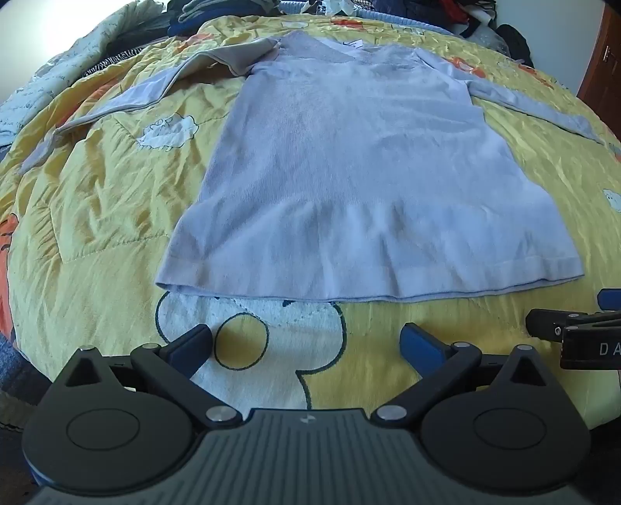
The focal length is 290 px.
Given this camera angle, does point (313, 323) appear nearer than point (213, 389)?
No

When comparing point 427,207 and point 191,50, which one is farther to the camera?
point 191,50

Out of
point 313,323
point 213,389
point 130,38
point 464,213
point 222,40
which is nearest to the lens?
point 213,389

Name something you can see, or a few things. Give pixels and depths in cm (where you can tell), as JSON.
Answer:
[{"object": "yellow quilt", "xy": [97, 202], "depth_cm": 18.9}, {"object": "brown wooden door", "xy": [601, 58]}]

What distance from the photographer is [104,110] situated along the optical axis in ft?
0.88

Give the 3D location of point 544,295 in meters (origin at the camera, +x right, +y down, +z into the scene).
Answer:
(0.171, 0.026, 0.156)

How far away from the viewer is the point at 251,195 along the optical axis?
0.19m

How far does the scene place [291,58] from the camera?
34.9 centimetres

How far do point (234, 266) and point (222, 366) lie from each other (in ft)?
0.18

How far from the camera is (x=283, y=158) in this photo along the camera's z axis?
209mm

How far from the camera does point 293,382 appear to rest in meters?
0.13

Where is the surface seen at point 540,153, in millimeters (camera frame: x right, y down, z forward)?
(292, -132, 257)

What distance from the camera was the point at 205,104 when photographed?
267mm

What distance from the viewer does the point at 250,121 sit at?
242 mm

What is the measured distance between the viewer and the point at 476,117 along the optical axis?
279 millimetres

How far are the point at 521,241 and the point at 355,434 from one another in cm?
19.8

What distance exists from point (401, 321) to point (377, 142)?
0.513 feet

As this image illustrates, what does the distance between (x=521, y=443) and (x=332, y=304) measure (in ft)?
0.39
